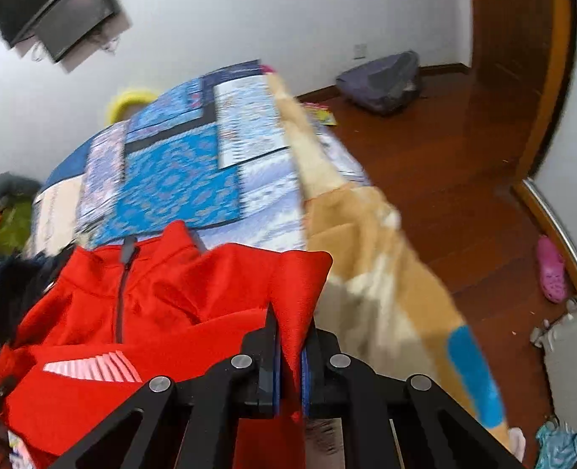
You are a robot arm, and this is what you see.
How far away from the viewer does pixel (216, 382) sit?

6.2 cm

How much larger is the depth of pixel (218, 27) than that of pixel (177, 144)?

41.9 cm

what is distance of pixel (113, 105) to the camera

97.9 cm

Please compute the straight-line distance between pixel (459, 248) and pixel (216, 382).

87.4 cm

How long would a straight line from pixel (218, 27) to pixel (177, 144) be?

88.4 cm

I'd like the distance from the camera to pixel (459, 248).

71.6 cm

What's the distance from my viewpoint to pixel (418, 405)?

5.2 cm

